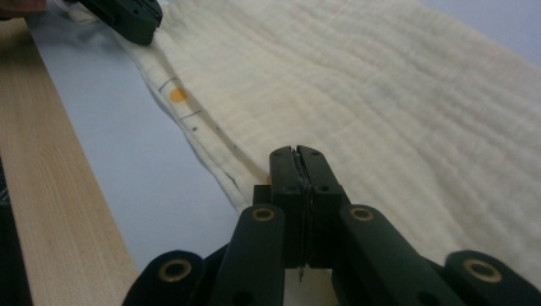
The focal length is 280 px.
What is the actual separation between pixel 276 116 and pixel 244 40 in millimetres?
79

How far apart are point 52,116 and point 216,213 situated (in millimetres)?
155

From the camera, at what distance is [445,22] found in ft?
0.53

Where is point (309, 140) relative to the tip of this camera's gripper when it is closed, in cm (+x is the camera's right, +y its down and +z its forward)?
(0.8, -1.2, 0.9)

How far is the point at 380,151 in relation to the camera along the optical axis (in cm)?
11.9

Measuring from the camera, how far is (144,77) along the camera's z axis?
0.18 meters

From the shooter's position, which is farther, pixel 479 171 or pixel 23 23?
pixel 23 23

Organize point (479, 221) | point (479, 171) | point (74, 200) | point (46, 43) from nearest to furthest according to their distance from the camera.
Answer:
point (479, 221), point (479, 171), point (74, 200), point (46, 43)

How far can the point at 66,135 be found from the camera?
17.4 centimetres

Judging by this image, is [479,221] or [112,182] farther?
[112,182]

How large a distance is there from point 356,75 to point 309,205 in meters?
0.10

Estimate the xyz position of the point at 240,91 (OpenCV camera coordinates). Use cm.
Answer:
(-1.7, -3.4, 15.6)

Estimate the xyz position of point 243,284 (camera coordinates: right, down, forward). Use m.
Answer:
(-0.005, 0.023, 0.048)

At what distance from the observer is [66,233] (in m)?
0.14

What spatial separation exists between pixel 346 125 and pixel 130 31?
15.3cm

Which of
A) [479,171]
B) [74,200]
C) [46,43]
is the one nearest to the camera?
[479,171]

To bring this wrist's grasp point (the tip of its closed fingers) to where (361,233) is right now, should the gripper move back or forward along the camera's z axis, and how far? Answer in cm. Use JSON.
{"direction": "back", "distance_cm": 5.1}

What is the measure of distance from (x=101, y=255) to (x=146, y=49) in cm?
13.4

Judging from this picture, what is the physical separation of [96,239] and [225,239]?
81mm

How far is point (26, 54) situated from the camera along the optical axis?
221 mm

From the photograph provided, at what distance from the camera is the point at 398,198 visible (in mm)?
96

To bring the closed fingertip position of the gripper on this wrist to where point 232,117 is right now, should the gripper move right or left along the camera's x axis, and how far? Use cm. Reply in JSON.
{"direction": "left", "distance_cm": 2.7}

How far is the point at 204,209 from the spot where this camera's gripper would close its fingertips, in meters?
0.04

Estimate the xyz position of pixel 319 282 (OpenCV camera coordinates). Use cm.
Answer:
(1.5, 4.0, 8.6)

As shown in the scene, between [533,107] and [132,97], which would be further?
[132,97]

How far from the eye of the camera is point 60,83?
17.8cm

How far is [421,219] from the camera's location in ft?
0.30
